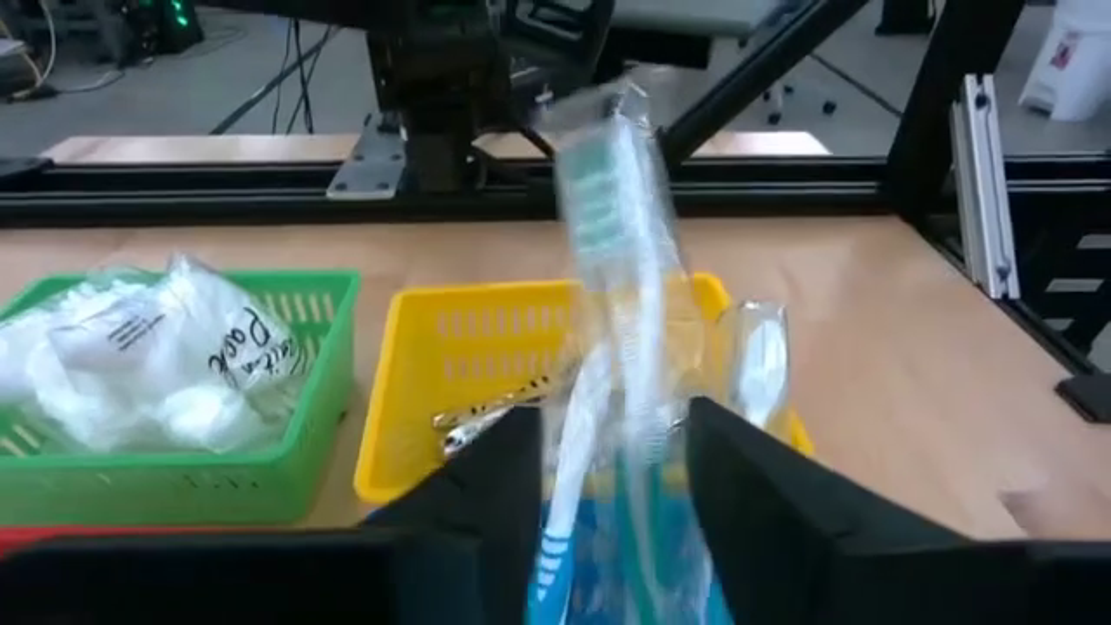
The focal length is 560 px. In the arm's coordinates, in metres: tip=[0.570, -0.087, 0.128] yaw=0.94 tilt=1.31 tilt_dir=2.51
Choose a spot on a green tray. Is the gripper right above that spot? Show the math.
Green tray: pixel (165, 355)
Going straight down, the gripper lands: below the image
Error right in the image ≈ -0.154 m
Error up in the image ≈ 0.080 m
Image right, in the arm's axes = (cos(yaw), sin(yaw)) = (cos(0.94), sin(0.94)) = (0.590, 0.808)
Image up, in the arm's axes = (-sin(yaw), cos(yaw)) = (-0.808, 0.590)
Move = error right · image right + error up · image up = -0.154 · (0.590, 0.808) + 0.080 · (-0.808, 0.590) = (-0.155, -0.077) m
New position = tip + move = (0.570, -0.087) + (-0.155, -0.077) = (0.415, -0.164) m
Distance to move = √((-0.155)² + (-0.077)²) = 0.173 m
Lined up (within 0.02 m)? 0.173 ≥ 0.02, so no
